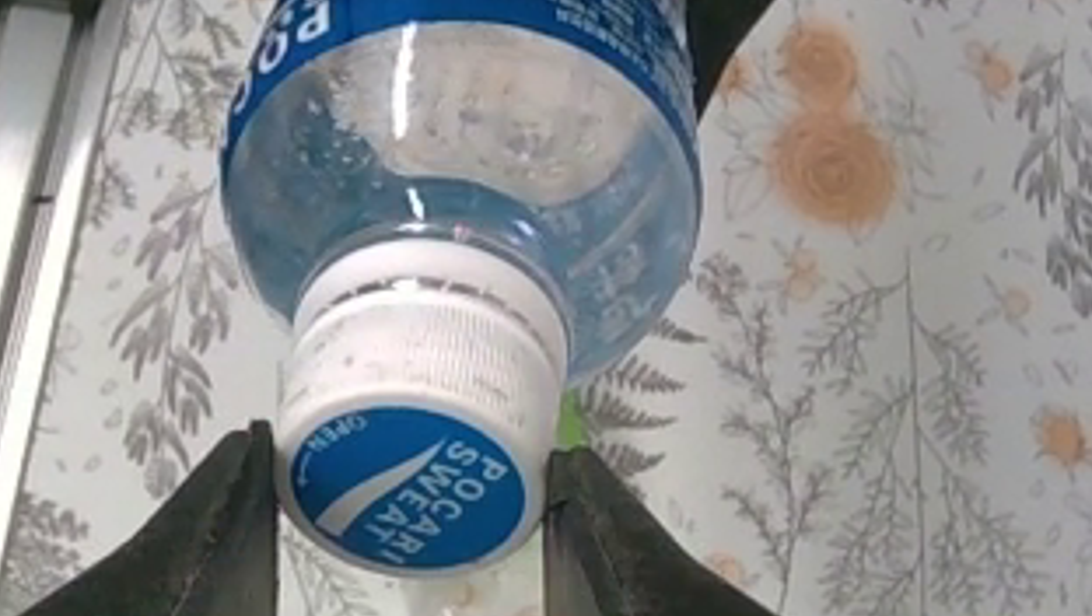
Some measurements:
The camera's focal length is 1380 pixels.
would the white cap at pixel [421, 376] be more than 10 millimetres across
Yes
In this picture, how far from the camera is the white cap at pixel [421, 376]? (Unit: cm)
13.7 centimetres
